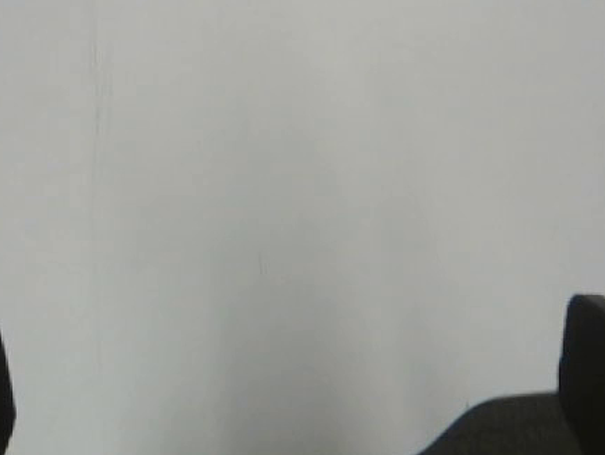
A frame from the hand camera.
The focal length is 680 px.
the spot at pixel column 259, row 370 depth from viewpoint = 33.3 cm.
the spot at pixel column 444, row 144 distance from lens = 38.3 cm.
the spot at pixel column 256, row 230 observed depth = 35.7 cm.
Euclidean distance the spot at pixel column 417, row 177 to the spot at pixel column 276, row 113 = 8.6 cm.
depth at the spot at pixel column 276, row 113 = 37.9 cm.
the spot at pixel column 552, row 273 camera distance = 36.5 cm.
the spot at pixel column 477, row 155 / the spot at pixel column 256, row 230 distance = 13.1 cm.
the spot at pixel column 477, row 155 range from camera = 38.3 cm.
